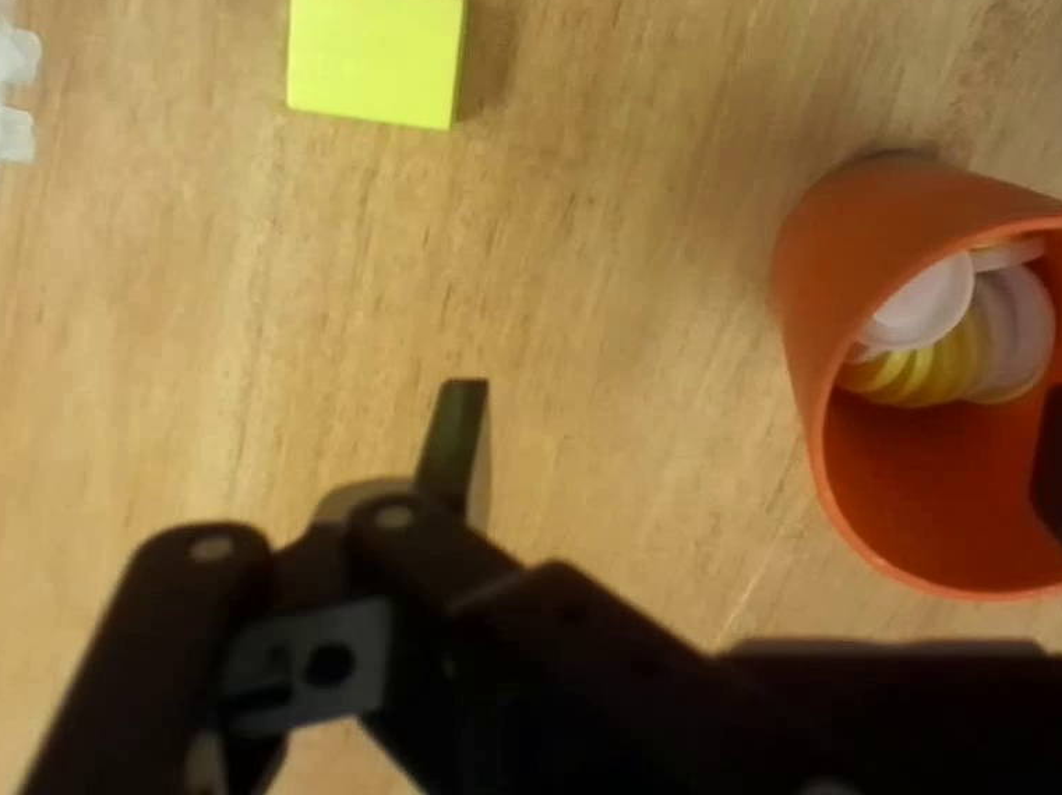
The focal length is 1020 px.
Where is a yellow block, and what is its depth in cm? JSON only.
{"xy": [374, 25], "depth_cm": 20.6}
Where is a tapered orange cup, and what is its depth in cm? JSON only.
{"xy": [920, 469], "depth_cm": 22.4}
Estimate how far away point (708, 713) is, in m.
0.077
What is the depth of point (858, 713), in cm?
8.6
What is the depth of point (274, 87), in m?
0.238
